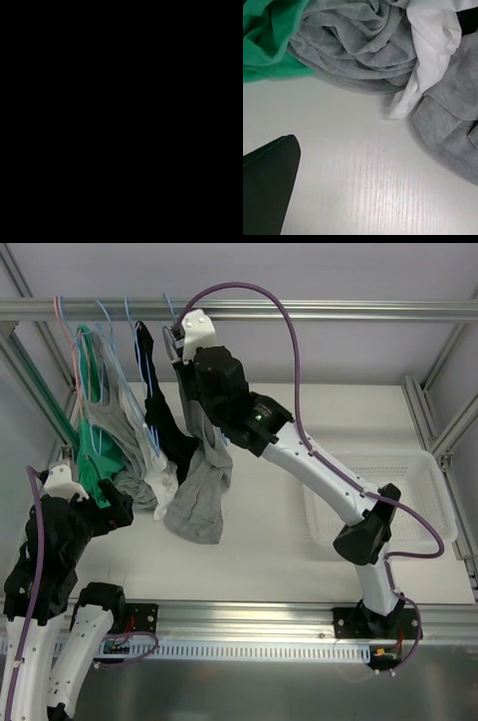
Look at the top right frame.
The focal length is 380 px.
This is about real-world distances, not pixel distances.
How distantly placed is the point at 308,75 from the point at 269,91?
0.040m

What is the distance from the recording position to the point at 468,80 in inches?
14.76

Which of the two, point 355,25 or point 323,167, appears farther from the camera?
point 323,167

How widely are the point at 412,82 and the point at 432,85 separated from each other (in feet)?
0.078

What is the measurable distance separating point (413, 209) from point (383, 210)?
3.0 centimetres

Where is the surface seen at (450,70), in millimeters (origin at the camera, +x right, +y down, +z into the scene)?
(92, -48, 382)

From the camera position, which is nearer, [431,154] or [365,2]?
[365,2]

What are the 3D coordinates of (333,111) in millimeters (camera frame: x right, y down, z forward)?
(-25, -7, 383)

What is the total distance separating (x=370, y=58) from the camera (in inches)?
13.60

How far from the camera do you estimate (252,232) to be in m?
0.115

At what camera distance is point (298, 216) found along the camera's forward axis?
14.16 inches

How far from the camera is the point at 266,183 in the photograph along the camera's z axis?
0.125m

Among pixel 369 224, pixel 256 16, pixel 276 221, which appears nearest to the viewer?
pixel 276 221

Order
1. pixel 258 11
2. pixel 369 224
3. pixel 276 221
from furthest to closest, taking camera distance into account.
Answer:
pixel 369 224
pixel 258 11
pixel 276 221

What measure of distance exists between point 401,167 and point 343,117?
0.077 metres

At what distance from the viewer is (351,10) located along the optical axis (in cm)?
32.0

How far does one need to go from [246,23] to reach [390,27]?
119 mm

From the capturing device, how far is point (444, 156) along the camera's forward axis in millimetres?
391

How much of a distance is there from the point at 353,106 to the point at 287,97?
2.52 inches

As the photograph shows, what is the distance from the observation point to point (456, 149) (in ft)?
1.288

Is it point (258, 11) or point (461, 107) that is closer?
point (258, 11)

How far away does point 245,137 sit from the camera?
365mm

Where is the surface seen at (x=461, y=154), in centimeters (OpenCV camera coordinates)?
(10.5, 3.9, 39.2)
